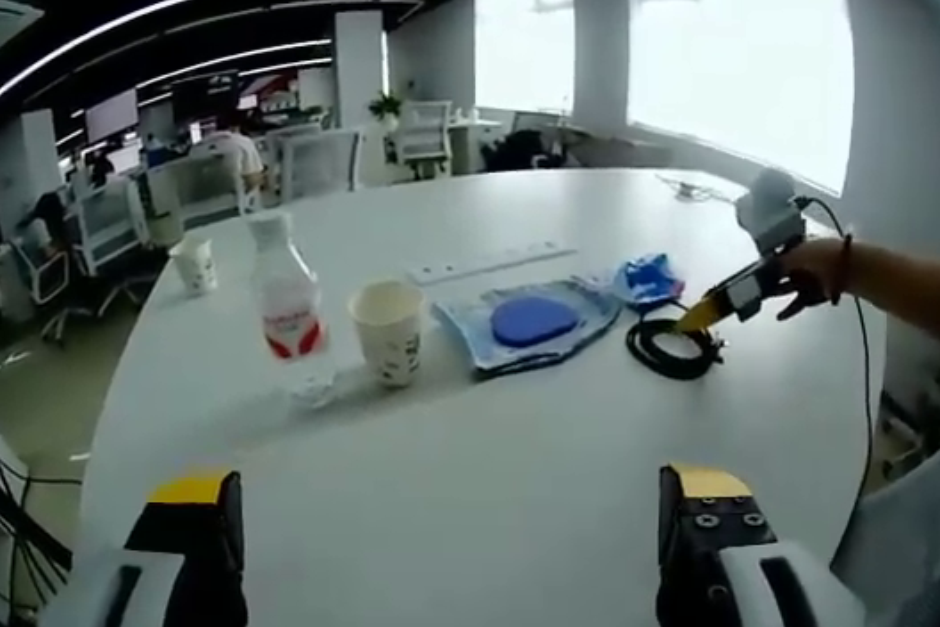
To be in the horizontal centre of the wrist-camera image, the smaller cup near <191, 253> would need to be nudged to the right.
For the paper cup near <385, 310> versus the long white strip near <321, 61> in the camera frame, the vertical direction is down.
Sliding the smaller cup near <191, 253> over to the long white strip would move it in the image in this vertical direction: up.
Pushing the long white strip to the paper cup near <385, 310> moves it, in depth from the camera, closer
